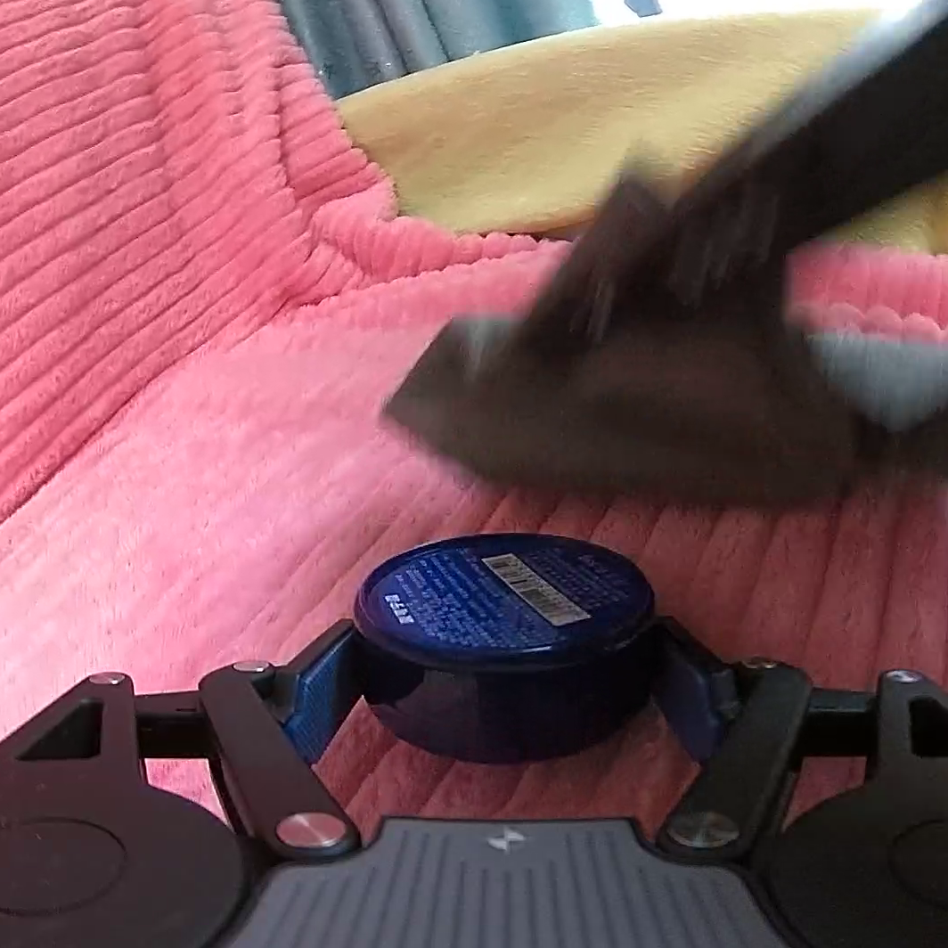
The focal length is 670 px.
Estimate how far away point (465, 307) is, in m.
0.36
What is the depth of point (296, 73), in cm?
40.7
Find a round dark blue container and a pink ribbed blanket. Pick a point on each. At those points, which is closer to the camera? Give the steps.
Round dark blue container: at (506, 613), depth: about 12.4 cm
Pink ribbed blanket: at (64, 298), depth: about 31.4 cm
Compare the depths: 12.4 < 31.4
Closer: round dark blue container
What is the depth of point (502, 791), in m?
0.13
